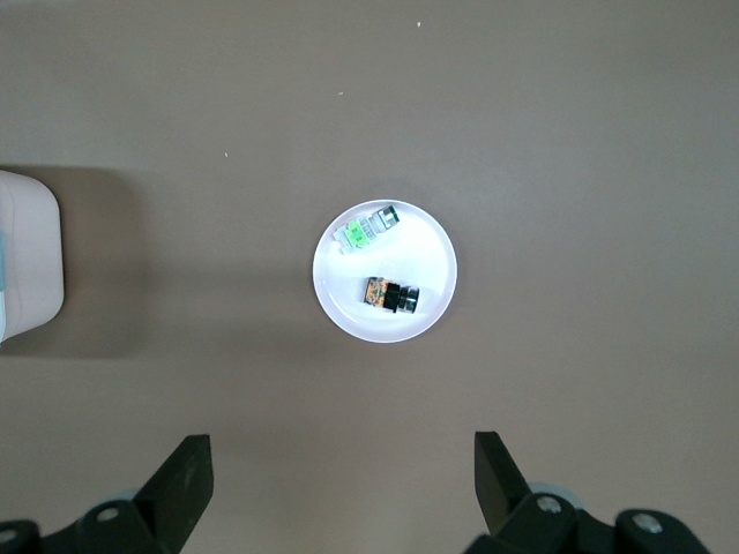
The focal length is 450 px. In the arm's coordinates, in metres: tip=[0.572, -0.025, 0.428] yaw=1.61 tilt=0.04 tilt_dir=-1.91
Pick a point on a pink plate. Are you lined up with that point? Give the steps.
Pink plate: pixel (345, 307)
Where the gripper would land: (373, 294)
Gap right in the image ~ -0.038 m
Gap up in the image ~ -0.020 m
Image right, in the arm's axes = (cos(yaw), sin(yaw)) = (cos(1.61), sin(1.61)) = (-0.039, 0.999)
Image up, in the arm's axes = (-sin(yaw), cos(yaw)) = (-0.999, -0.039)
Move = gap right * image right + gap up * image up = -0.038 * (-0.039, 0.999) + (-0.020) * (-0.999, -0.039) = (0.021, -0.037) m
Goal = tip + move = (0.572, -0.025) + (0.021, -0.037) = (0.593, -0.062) m
Distance to move = sqrt(0.021**2 + (-0.037)**2) = 0.043 m
Lined up (within 0.02 m)? 0.043 >= 0.02, so no
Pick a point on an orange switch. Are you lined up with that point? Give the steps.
Orange switch: pixel (390, 296)
Where the gripper would land: (373, 294)
Gap right in the image ~ 0.021 m
Gap up in the image ~ -0.002 m
Image right, in the arm's axes = (cos(yaw), sin(yaw)) = (cos(1.61), sin(1.61)) = (-0.039, 0.999)
Image up, in the arm's axes = (-sin(yaw), cos(yaw)) = (-0.999, -0.039)
Move = gap right * image right + gap up * image up = 0.021 * (-0.039, 0.999) + (-0.002) * (-0.999, -0.039) = (0.001, 0.021) m
Goal = tip + move = (0.572, -0.025) + (0.001, 0.021) = (0.573, -0.004) m
Distance to move = sqrt(0.001**2 + 0.021**2) = 0.021 m
Lined up (within 0.02 m)? 0.021 >= 0.02, so no
